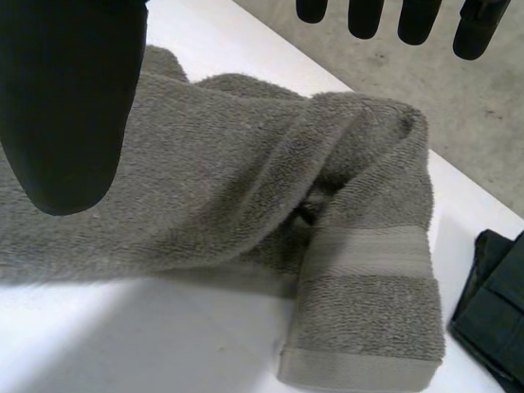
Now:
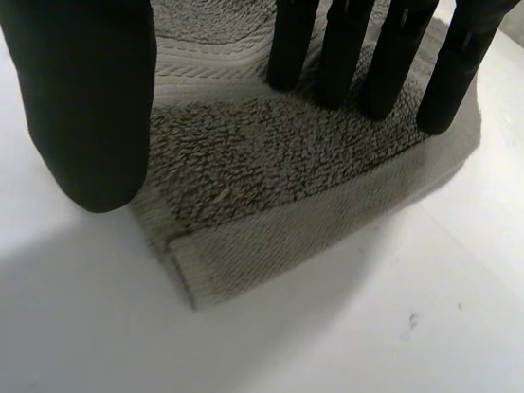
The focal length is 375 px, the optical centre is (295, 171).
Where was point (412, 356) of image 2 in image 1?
out of view
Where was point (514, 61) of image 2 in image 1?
hidden
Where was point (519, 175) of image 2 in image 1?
hidden
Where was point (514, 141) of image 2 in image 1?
hidden
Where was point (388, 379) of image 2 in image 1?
out of view
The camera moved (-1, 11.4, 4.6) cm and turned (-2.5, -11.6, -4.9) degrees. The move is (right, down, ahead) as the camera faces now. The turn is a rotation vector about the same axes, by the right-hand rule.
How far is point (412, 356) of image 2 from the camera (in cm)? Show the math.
Same point in image 1: out of view, so can't triangulate
Estimated depth: about 13.7 cm
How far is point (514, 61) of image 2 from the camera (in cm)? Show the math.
Same point in image 1: hidden, so can't triangulate
Estimated depth: about 46.0 cm
